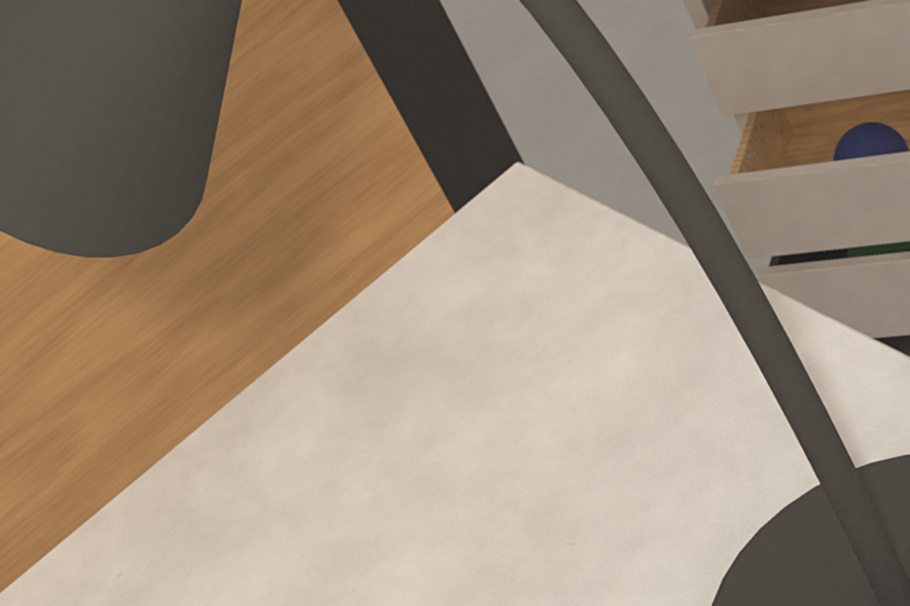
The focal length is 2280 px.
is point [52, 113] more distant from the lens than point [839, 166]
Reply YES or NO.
NO.
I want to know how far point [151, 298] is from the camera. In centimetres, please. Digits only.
113.3
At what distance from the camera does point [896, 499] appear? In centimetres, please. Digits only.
77.2
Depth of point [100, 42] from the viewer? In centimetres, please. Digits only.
59.8
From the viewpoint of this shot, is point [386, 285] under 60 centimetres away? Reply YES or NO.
NO.
